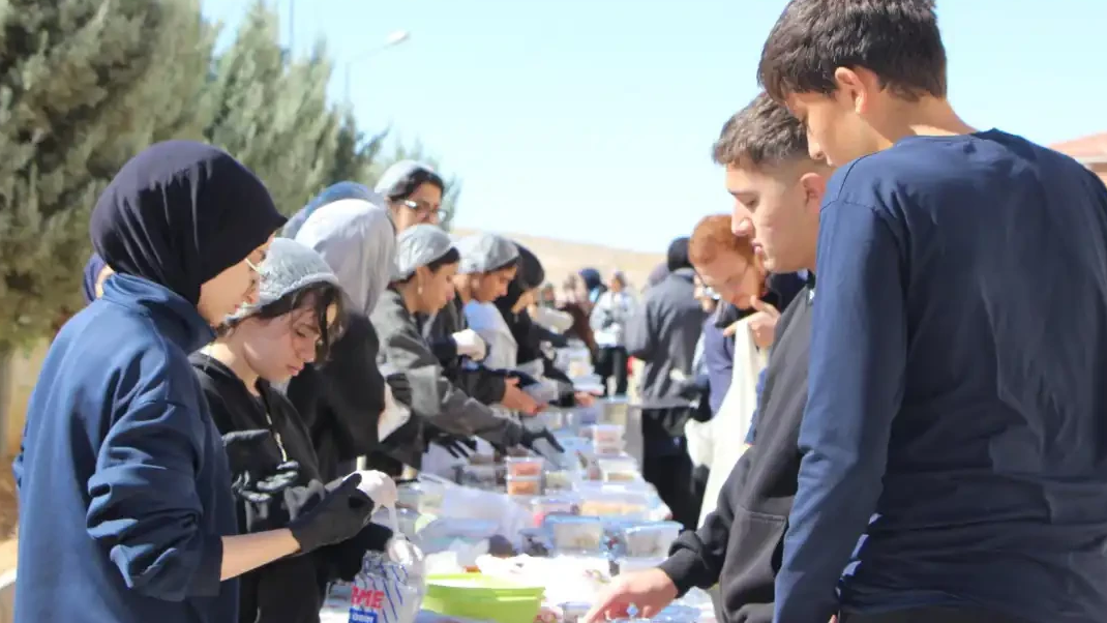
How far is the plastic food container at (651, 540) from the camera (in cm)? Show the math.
Opposite edges: (621, 535), (679, 535)
Physical size ~ 15.7 cm
Apparent size = 679 - 621 = 58 px
Focal length ~ 1760 px
Distance from the camera = focal length * physical size / apparent size = 1760 * 15.7 / 58 = 476.4 cm
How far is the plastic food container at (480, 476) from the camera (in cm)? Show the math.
Opposite edges: (457, 477), (500, 477)
Physical size ~ 15.6 cm
Apparent size = 500 - 457 = 43 px
Distance from the camera = focal length * physical size / apparent size = 1760 * 15.6 / 43 = 638.5 cm
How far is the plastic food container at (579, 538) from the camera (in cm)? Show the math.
Opposite edges: (547, 524), (603, 524)
Physical size ~ 16.0 cm
Apparent size = 603 - 547 = 56 px
Distance from the camera = focal length * physical size / apparent size = 1760 * 16.0 / 56 = 502.9 cm
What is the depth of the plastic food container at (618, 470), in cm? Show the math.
Opposite edges: (597, 469), (639, 468)
Physical size ~ 16.5 cm
Apparent size = sqrt((639 - 597)**2 + (469 - 468)**2) = 42 px
Distance from the camera = focal length * physical size / apparent size = 1760 * 16.5 / 42 = 691.4 cm
